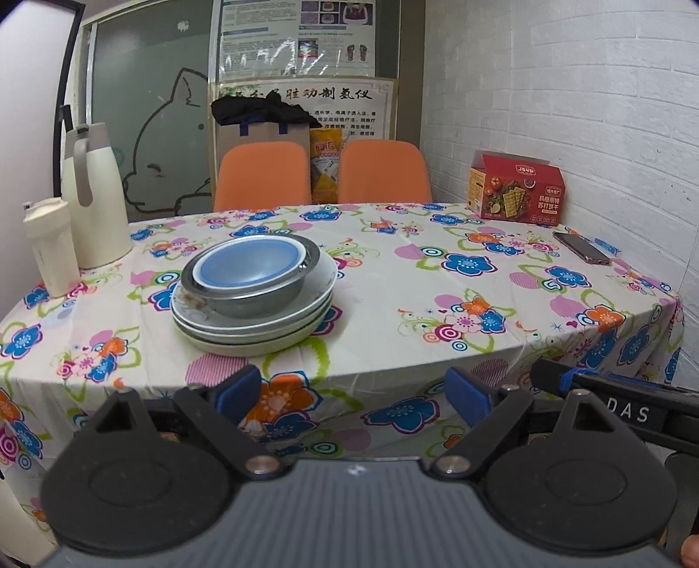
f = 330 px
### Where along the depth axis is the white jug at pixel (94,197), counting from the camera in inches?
15.6 in

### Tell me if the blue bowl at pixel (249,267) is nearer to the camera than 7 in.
no

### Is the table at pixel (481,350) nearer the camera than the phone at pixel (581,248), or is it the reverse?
the table

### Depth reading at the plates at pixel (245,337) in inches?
10.4 in

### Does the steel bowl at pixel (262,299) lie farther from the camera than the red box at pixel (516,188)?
no

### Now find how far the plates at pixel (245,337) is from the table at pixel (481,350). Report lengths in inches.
8.7 in

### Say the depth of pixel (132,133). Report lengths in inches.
51.0 in

